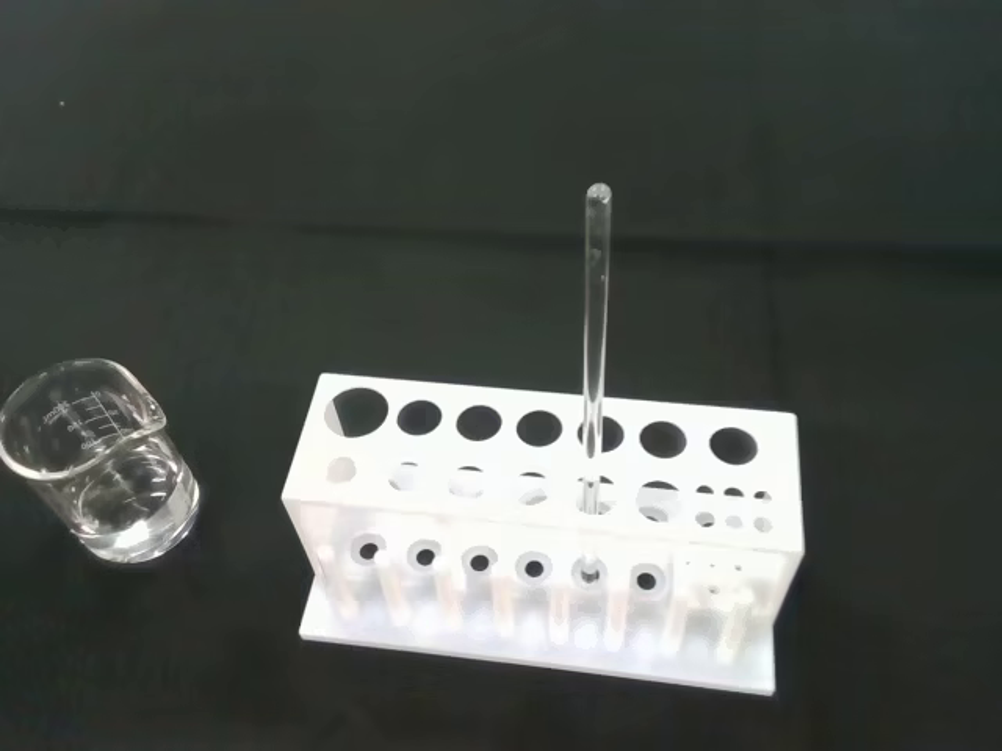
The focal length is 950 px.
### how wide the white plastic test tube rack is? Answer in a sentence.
The white plastic test tube rack has a width of 133 mm.

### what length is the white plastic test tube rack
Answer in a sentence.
The physical length of the white plastic test tube rack comes to roughly 228 mm.

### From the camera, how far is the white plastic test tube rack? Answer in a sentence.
The camera sees the white plastic test tube rack at a depth of 423 mm.

